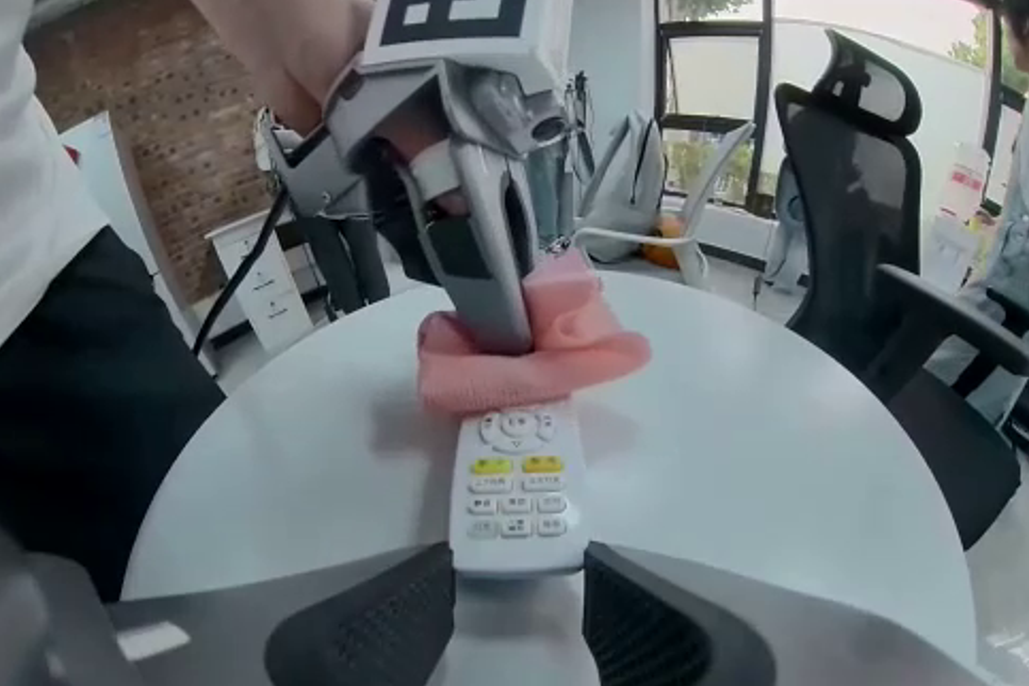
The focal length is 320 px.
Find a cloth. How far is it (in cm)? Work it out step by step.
Position in the image: (582, 346)
Edges: (424, 397), (607, 307)
Size in the image = sqrt((607 - 424)^2 + (397 - 307)^2) = 204 px
Physical size ≈ 9.7 cm
Distance = focal length * physical size / size in the image = 320 * 9.7 / 204 = 15.2 cm
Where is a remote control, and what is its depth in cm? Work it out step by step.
Position in the image: (520, 480)
Edges: (511, 410), (519, 576)
Size in the image = sqrt((519 - 511)^2 + (576 - 410)^2) = 166 px
Physical size ≈ 6.6 cm
Distance = focal length * physical size / size in the image = 320 * 6.6 / 166 = 12.7 cm
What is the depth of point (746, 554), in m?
0.110
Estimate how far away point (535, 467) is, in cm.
12.4
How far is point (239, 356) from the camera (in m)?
1.569
